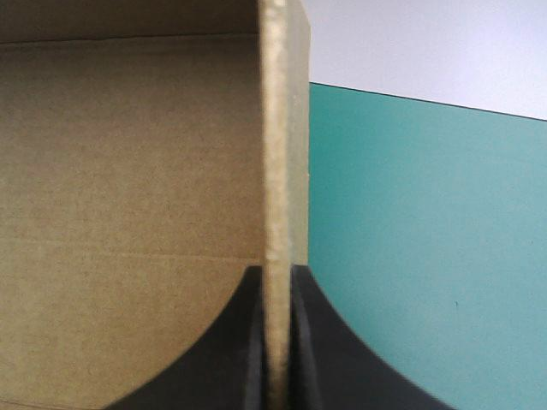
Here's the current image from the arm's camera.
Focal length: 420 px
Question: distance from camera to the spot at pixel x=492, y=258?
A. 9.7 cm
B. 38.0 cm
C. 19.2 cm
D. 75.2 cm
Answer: B

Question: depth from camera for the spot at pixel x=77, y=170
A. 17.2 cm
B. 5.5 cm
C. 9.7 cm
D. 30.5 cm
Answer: A

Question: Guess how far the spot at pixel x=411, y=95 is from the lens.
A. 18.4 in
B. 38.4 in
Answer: A

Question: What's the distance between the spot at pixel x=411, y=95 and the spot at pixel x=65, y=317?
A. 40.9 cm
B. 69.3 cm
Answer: A

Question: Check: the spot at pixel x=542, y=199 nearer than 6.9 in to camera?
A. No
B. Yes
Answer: A

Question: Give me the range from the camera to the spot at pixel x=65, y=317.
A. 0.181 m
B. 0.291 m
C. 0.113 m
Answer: A

